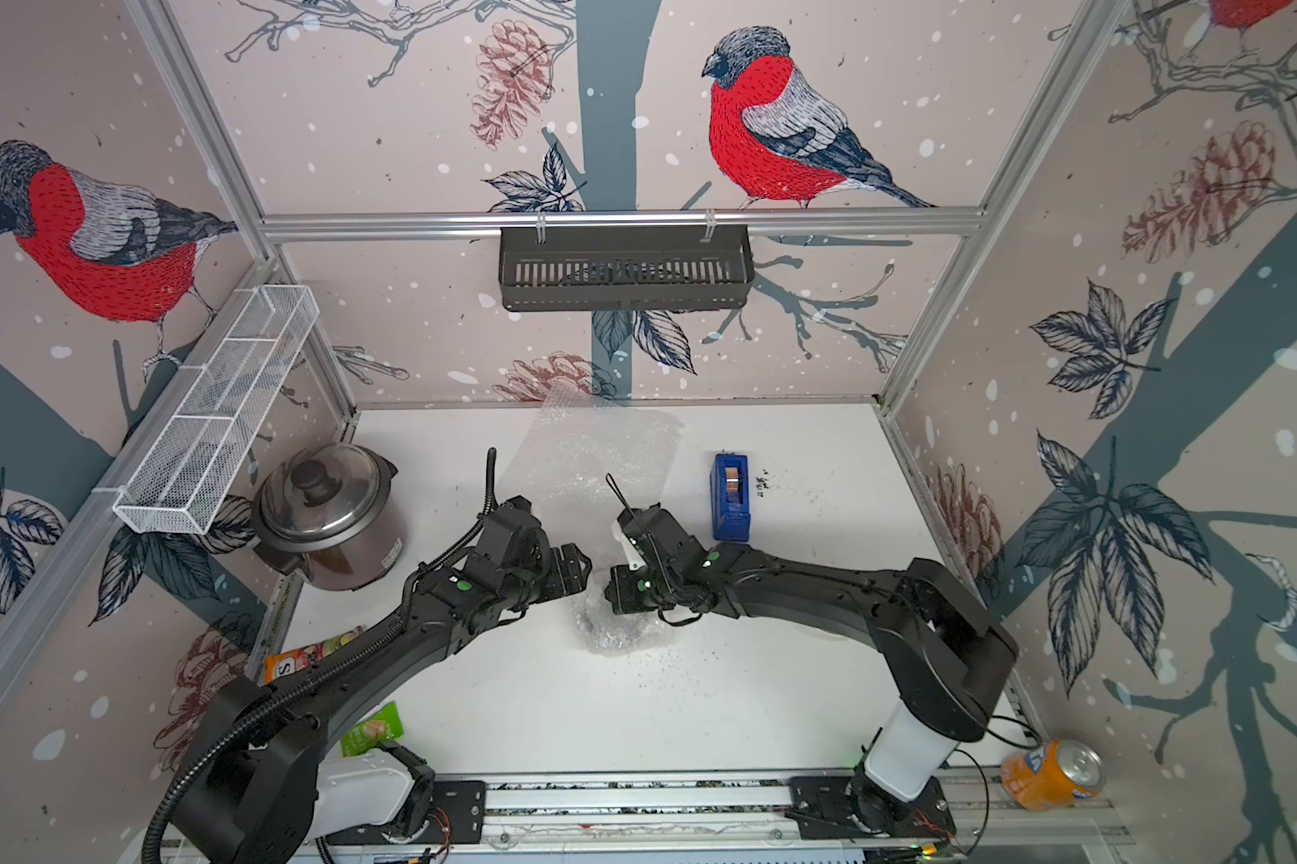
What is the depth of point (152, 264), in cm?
75.9
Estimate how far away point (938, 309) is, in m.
1.067
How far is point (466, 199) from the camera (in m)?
0.951
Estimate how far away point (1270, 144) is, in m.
0.532
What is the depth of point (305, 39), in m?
0.773
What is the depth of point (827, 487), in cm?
110.3
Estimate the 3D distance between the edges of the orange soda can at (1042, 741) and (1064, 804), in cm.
6.7
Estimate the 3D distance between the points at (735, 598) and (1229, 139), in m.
0.678
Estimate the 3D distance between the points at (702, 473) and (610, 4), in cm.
75.8
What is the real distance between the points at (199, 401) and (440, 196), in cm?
47.8
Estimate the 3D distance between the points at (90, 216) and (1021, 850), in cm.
140.1
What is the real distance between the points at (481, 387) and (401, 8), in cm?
67.6
